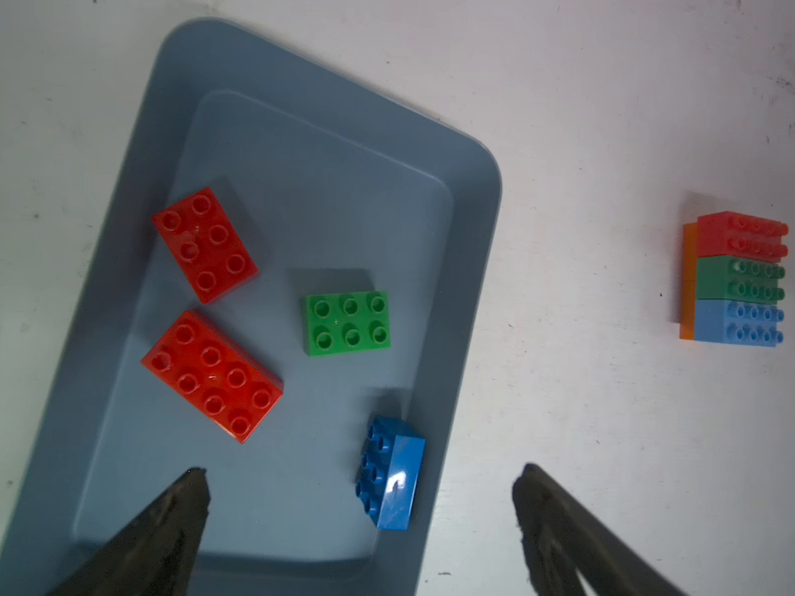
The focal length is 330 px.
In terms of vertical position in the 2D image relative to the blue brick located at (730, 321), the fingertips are further down.
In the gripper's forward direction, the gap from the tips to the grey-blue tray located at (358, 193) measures 16 centimetres.
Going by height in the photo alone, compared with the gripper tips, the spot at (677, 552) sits lower.
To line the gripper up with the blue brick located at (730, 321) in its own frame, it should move 28 centimetres right and 5 centimetres down.
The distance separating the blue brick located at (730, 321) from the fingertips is 32 centimetres.
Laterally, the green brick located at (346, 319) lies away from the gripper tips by 1 centimetre left.
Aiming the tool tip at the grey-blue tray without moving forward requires 0 centimetres left and 4 centimetres up.
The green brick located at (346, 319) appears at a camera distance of 19 centimetres.
